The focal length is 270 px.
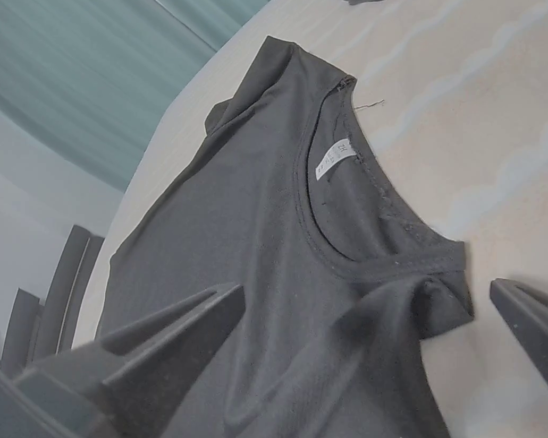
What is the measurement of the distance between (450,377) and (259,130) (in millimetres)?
271

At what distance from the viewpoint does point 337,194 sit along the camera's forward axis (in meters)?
0.16

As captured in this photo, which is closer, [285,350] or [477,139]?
[477,139]

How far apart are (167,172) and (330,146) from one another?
0.48 meters

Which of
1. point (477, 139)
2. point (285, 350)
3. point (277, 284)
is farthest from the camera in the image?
point (277, 284)

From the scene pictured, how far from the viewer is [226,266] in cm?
23.8

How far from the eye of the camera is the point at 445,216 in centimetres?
11.3

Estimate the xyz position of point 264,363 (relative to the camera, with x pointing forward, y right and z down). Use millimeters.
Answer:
(164, -9, 85)

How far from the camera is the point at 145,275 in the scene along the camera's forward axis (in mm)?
403

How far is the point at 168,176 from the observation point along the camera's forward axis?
22.32 inches

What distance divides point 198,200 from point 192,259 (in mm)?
86

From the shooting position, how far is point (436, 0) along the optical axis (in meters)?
0.17

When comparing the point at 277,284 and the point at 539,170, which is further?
the point at 277,284

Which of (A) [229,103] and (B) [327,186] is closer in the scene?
(B) [327,186]

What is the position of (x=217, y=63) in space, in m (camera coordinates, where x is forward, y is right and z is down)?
(0.880, -0.222, -0.518)

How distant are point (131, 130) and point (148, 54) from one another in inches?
27.57

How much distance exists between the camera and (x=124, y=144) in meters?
2.21

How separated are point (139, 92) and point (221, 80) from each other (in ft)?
4.91

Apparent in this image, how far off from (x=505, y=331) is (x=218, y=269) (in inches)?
8.34

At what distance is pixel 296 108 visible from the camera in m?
0.25

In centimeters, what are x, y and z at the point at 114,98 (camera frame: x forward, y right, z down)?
(184.4, -121.0, -78.6)

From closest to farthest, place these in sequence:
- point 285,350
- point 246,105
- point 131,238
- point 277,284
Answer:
point 285,350 → point 277,284 → point 246,105 → point 131,238

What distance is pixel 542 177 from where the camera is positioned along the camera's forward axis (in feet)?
0.26
